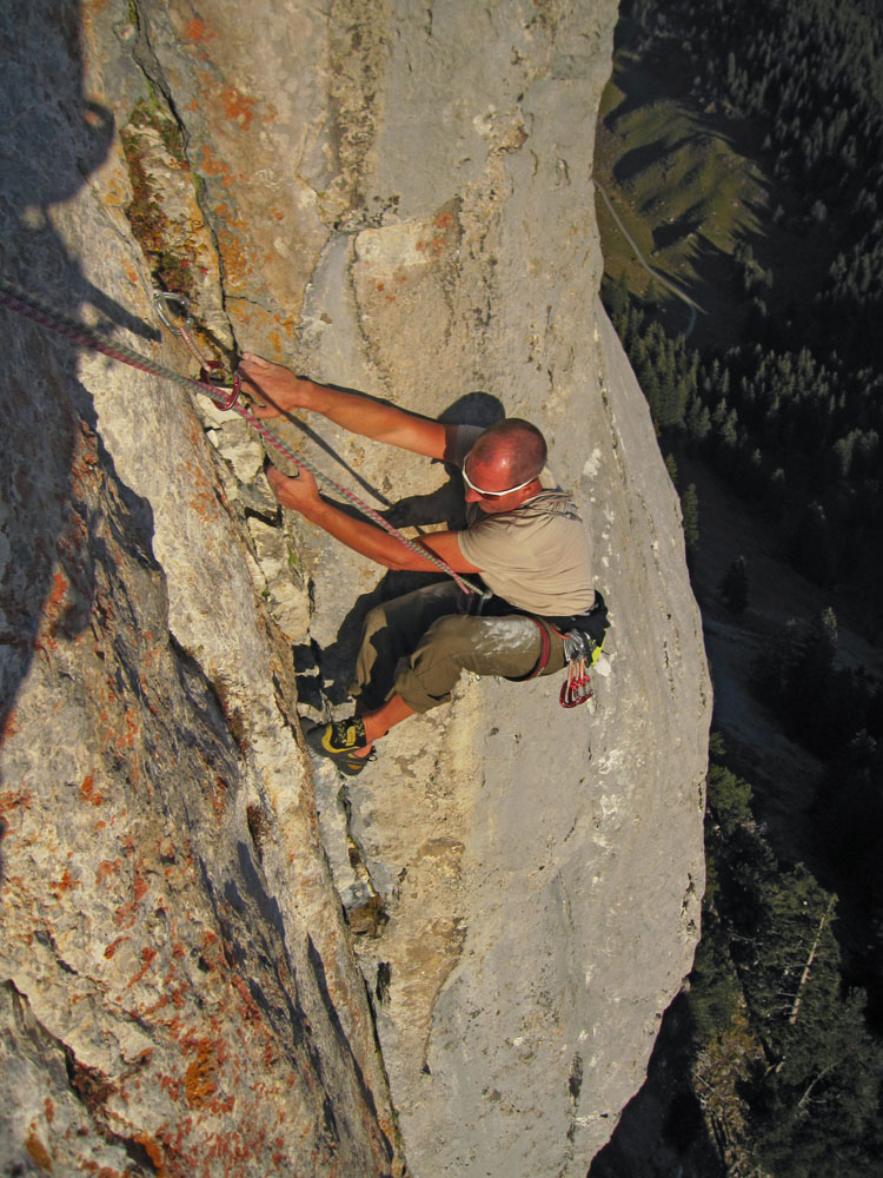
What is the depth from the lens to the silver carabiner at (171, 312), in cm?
375.6
